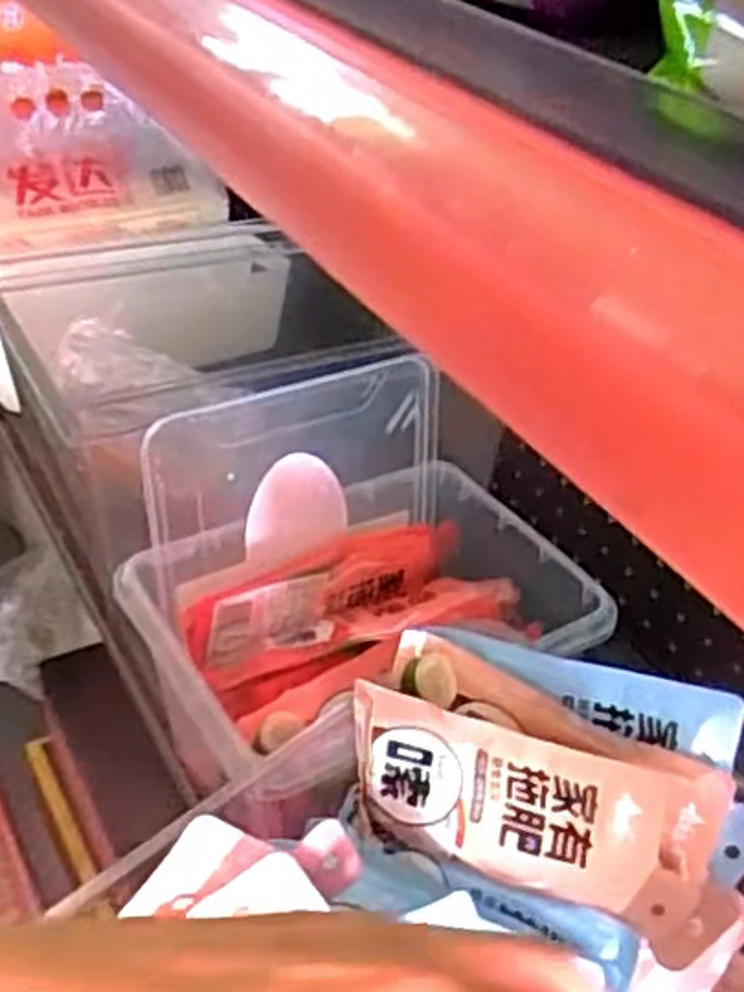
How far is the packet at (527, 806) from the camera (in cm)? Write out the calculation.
Endpoints: (358, 775), (696, 882)
Real size ≈ 12.9 cm
Size in pixels = √((696 - 358)² + (882 - 775)²) = 355 px
Focal length ≈ 1050 px
Distance from the camera = focal length · real size / size in pixels = 1050 · 12.9 / 355 = 38.2 cm
